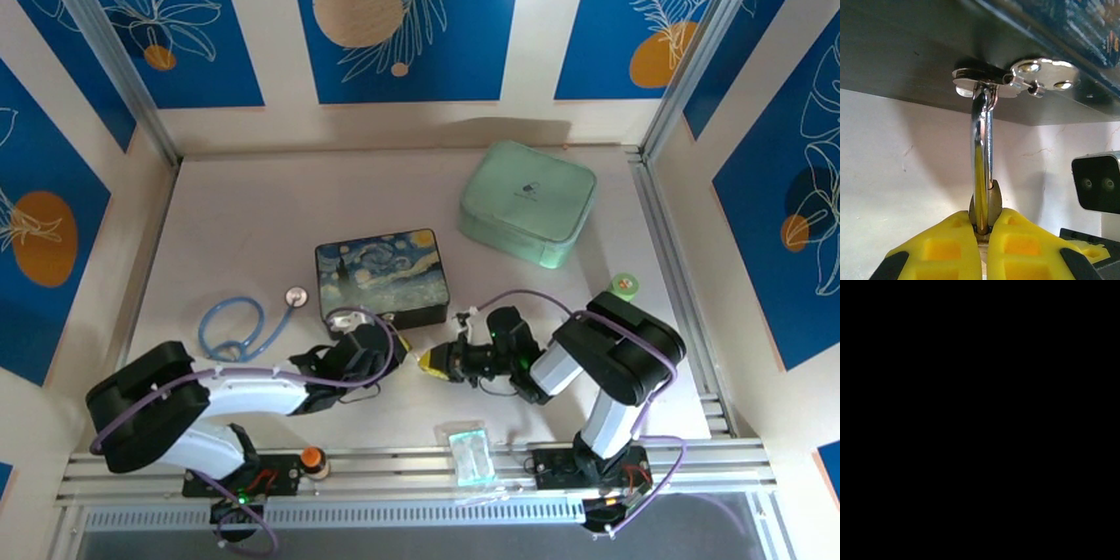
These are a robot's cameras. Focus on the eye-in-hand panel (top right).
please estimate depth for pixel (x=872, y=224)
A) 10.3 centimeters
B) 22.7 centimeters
A
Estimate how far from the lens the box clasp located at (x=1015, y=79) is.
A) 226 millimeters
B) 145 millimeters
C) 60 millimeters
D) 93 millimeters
C
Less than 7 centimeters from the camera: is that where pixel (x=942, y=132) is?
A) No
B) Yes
A
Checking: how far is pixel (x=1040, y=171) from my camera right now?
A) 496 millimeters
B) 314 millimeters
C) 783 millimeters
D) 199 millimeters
D
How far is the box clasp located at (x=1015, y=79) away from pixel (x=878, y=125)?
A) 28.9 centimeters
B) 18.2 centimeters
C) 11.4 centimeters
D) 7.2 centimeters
D
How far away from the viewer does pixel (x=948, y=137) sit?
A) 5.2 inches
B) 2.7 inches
A
